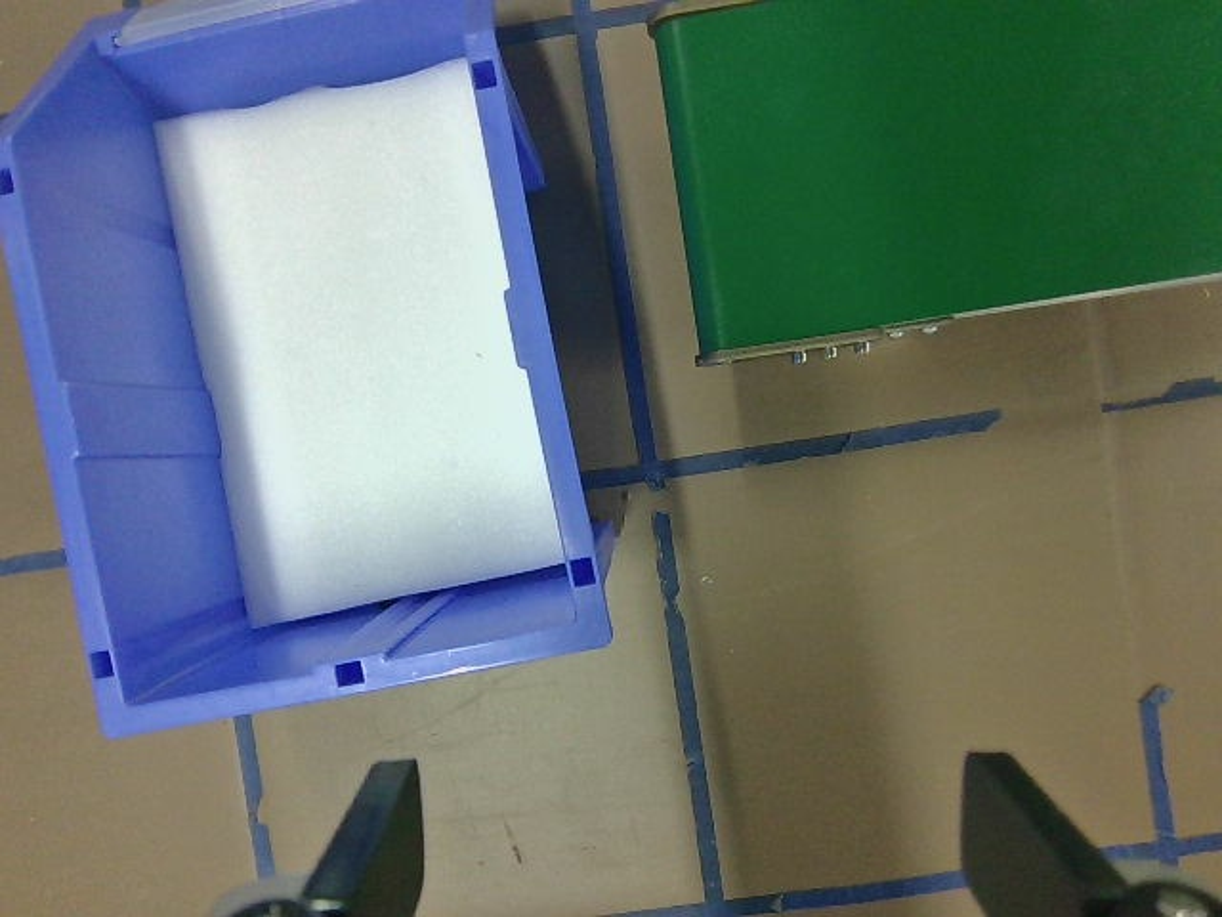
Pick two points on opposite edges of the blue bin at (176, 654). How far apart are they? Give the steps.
Real size ≈ 20.1 cm
Edge pixels: (34, 392), (540, 296)
Size in the image = √((540 − 34)² + (392 − 296)²) = 515 px
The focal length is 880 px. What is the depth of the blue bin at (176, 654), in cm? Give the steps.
Distance = focal length × real size ÷ size in the image = 880 × 20.1 ÷ 515 = 34.3 cm
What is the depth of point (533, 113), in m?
0.47
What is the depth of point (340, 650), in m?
0.36
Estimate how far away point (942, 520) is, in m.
0.46
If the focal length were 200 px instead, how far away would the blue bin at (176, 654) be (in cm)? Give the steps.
Distance = focal length × real size ÷ size in the image = 200 × 20.1 ÷ 515 = 7.8 cm
